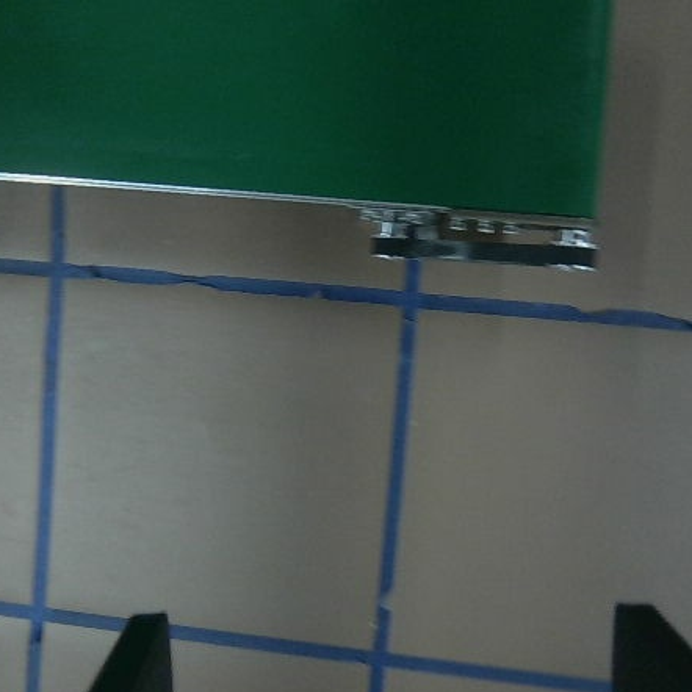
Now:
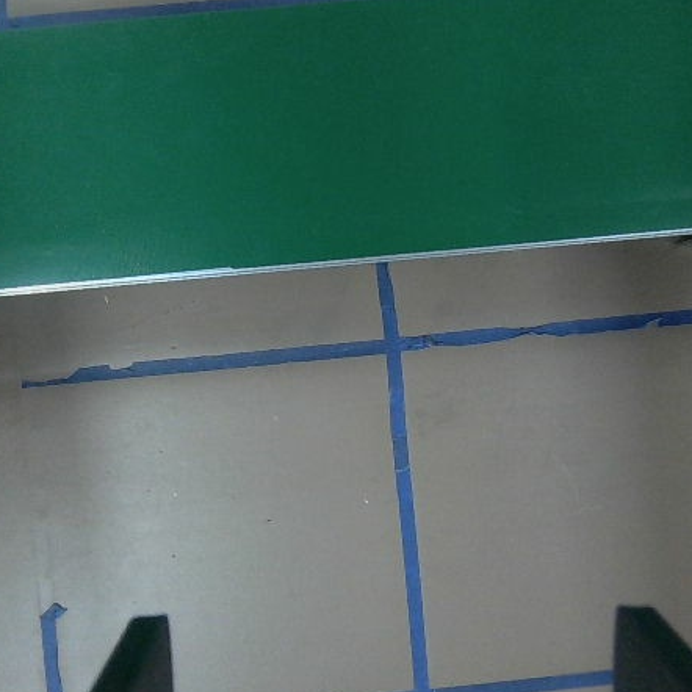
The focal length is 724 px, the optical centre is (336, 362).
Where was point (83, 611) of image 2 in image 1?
out of view
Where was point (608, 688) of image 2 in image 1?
[214, 646]
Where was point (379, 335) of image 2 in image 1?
[45, 258]
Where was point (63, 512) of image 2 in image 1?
out of view
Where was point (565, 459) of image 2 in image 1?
[208, 415]
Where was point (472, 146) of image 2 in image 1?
[89, 72]
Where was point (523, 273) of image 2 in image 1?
[196, 219]
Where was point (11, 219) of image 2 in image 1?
out of view
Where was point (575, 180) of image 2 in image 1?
[187, 124]
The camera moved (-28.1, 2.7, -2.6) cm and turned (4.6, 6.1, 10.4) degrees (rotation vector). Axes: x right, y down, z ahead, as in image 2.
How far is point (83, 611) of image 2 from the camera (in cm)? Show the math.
Same point in image 1: out of view, so can't triangulate
Depth ~ 49.0 cm
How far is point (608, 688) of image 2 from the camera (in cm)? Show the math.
Same point in image 1: (214, 646)
Lens distortion: small
Corrected for the turn = (214, 646) rotated by (-4.6, -6.1, -10.4) degrees = (190, 748)
Shift in x = 190 - 608 = -418 px
Pixels from centre = 190 - 336 = -146 px
Depth = (focal length * move right - pixels from centre * move ahead) / shift = (724 * (-28.1) - (-146) * (-2.6)) / (-418) = (-20344.4 - 379.6) / (-418) = -20724 / (-418) = 49.6 cm
